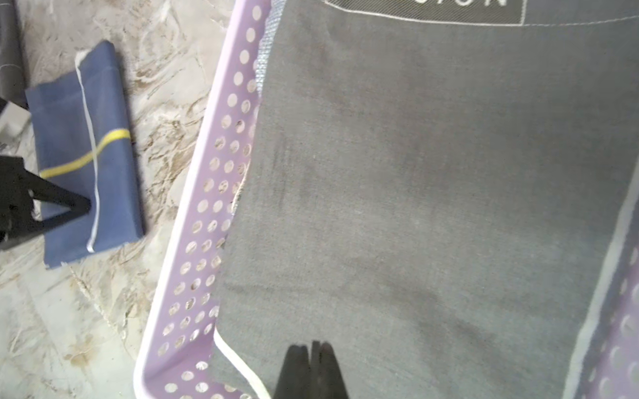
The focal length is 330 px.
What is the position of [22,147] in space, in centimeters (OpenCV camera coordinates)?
(-41.0, -6.8, 43.8)

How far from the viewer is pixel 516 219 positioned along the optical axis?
160mm

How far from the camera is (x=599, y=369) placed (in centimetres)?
16.4

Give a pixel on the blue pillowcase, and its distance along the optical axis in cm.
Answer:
(105, 112), 35.2 cm

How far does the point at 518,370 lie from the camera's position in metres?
0.166

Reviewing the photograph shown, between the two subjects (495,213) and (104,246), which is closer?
(495,213)

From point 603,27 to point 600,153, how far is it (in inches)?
2.24

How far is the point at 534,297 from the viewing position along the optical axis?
0.537 feet

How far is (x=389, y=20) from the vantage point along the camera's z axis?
18.6cm

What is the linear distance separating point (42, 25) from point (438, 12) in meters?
0.535

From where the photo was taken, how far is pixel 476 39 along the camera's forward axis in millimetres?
172

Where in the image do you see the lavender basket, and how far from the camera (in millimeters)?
(195,209), 224 millimeters

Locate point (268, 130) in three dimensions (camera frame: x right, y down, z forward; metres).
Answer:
(-0.033, -0.042, 0.208)

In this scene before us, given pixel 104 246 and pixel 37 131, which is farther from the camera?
pixel 37 131

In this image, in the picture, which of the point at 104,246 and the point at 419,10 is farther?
the point at 104,246

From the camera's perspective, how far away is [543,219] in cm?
15.7

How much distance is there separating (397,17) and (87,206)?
0.366 m

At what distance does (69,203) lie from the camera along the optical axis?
0.348m

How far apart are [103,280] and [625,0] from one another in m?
0.476

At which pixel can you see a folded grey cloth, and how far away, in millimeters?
(434, 187), 176 millimeters
